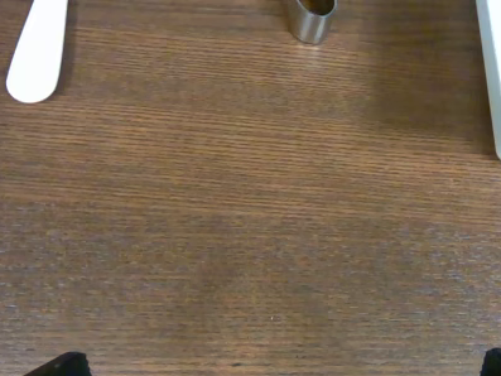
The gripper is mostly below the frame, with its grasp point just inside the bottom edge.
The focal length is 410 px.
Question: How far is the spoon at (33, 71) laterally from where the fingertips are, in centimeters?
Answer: Looks like 12.0 cm left.

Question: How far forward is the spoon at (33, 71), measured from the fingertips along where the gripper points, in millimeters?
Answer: I'd say 134 mm.

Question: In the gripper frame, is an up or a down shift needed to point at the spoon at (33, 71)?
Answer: Go up.

